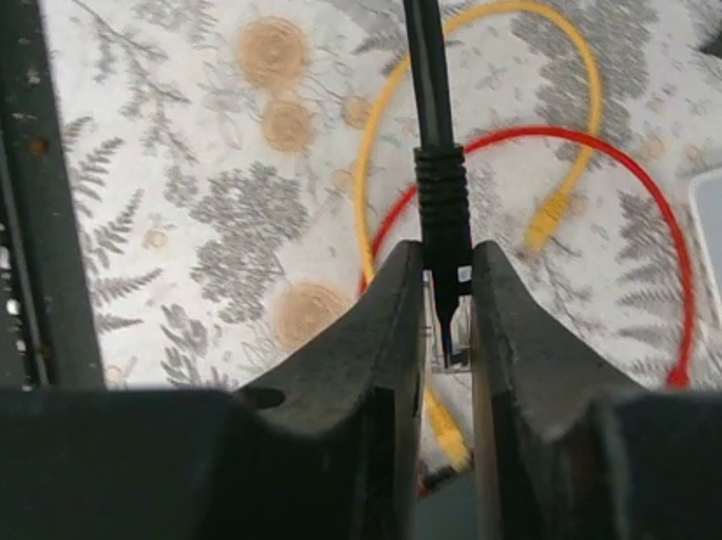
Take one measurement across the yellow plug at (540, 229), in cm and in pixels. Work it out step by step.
Real size ≈ 4.1 cm
Endpoints: (528, 253), (563, 190)
Size in pixels = √((563 − 528)² + (253 − 190)²) = 72 px
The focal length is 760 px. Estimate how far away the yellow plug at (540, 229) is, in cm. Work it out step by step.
Depth = focal length × real size ÷ size in pixels = 760 × 4.1 ÷ 72 = 43.3 cm
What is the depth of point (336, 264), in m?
0.415
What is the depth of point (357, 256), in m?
0.417
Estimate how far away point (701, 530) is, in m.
0.030
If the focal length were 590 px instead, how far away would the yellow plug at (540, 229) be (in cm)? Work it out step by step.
Depth = focal length × real size ÷ size in pixels = 590 × 4.1 ÷ 72 = 33.6 cm
